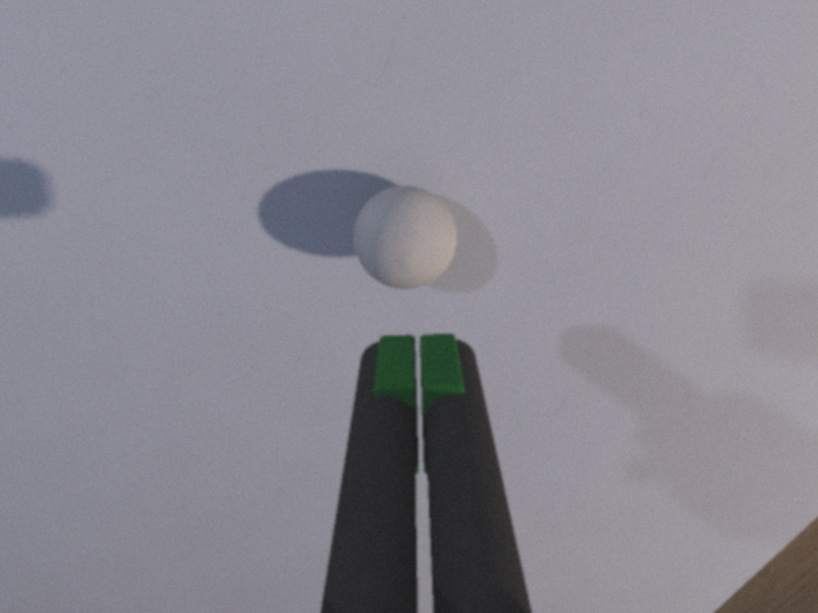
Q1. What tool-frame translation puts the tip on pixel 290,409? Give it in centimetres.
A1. left: 6.9, down: 11.4, forward: 12.3

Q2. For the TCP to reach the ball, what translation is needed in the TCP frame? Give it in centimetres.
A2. left: 0.4, up: 0.8, forward: 7.1

